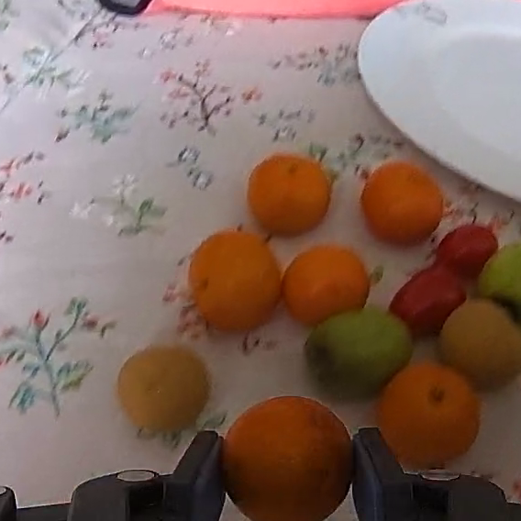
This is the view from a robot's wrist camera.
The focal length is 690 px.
- Splitting the picture with one vertical line so the orange at (290, 452) and the yellow-green fruit at (162, 386) land on different sides, which side gets the yellow-green fruit at (162, 386): right or left?
= left
- If the camera faces along -z, as in OpenGL, which would have the larger z coordinate, the orange at (290, 452) or the yellow-green fruit at (162, 386)?
= the orange
- In a mirror-image copy of this picture, where would the orange at (290, 452) be relative to the yellow-green fruit at (162, 386): right or left?
= left
